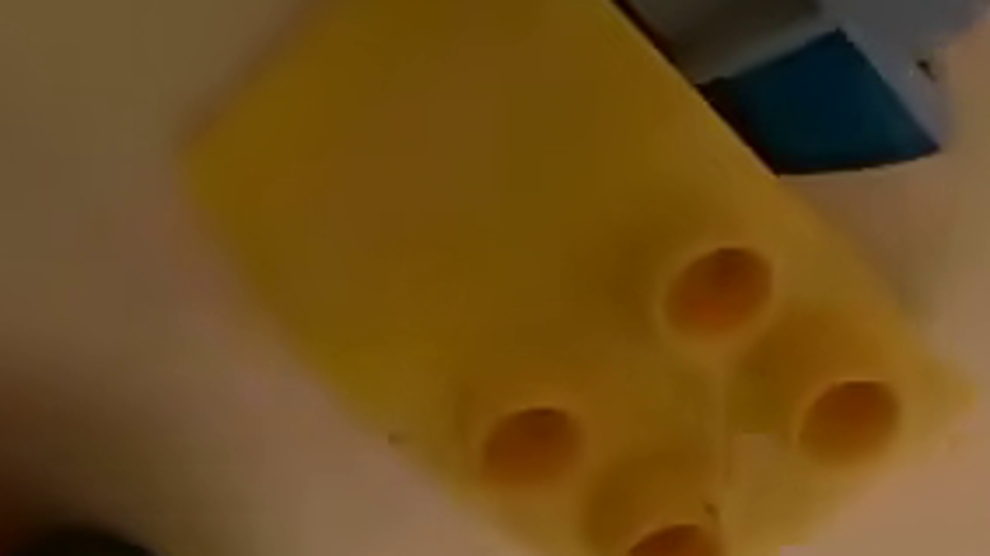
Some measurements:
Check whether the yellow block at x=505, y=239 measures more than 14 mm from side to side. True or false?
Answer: true
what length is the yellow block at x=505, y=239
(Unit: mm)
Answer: 52 mm
